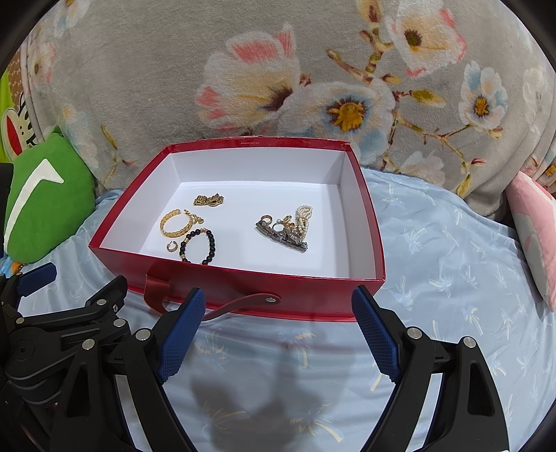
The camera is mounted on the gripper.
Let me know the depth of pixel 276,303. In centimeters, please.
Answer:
20.2 cm.
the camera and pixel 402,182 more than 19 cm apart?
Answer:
Yes.
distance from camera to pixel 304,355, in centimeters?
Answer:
19.5 cm.
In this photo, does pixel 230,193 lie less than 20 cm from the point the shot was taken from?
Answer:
No.
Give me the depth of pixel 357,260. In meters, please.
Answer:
0.249 m.
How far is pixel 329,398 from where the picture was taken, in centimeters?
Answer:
15.9 cm.
